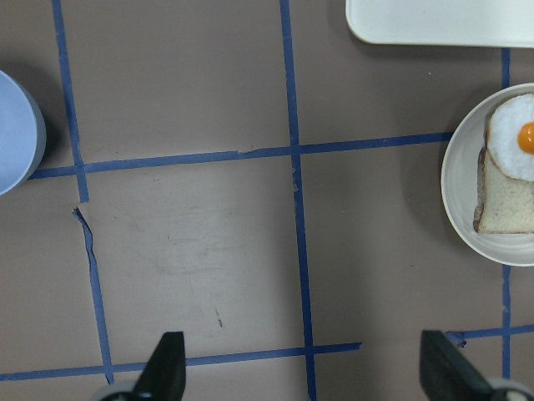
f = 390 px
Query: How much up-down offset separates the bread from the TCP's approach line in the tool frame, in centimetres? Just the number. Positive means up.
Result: +1.9
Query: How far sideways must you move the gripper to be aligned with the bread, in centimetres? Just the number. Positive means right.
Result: +24.9
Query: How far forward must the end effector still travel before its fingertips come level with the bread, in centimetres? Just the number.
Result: 27.7
